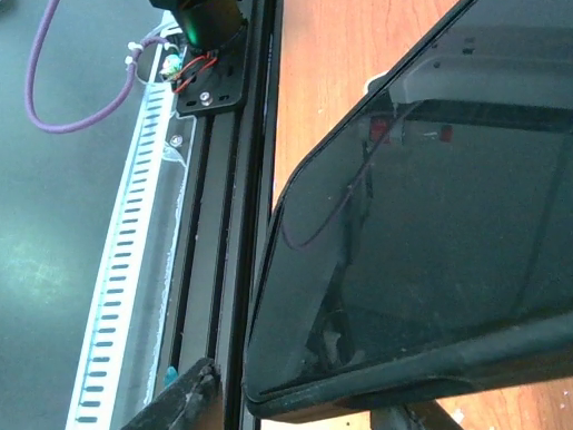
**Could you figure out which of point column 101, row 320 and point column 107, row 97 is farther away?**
Point column 107, row 97.

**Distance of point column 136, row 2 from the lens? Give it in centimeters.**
55.8 cm.

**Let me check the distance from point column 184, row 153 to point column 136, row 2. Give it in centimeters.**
27.0 cm.

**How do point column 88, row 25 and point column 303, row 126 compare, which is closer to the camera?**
Point column 303, row 126.

